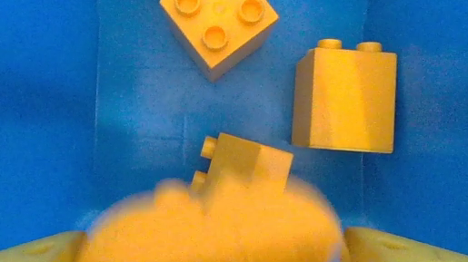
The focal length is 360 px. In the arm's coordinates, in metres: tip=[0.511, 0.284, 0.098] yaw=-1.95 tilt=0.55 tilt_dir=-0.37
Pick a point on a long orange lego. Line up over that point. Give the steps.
Long orange lego: at (211, 248)
Where the gripper would land: (216, 246)
Error right in the picture ≈ 0.000 m
Error up in the picture ≈ 0.003 m
Picture right, in the arm's axes = (cos(yaw), sin(yaw)) = (cos(-1.95), sin(-1.95)) = (-0.370, -0.929)
Picture up, in the arm's axes = (-sin(yaw), cos(yaw)) = (0.929, -0.370)
Move = error right * picture right + error up * picture up = 0.000 * (-0.370, -0.929) + 0.003 * (0.929, -0.370) = (0.003, -0.001) m
Goal = tip + move = (0.511, 0.284) + (0.003, -0.001) = (0.514, 0.283) m
Length of the move = sqrt(0.003^2 + (-0.001)^2) = 0.003 m
Already lined up (within 0.02 m)? 0.003 < 0.02, so yes
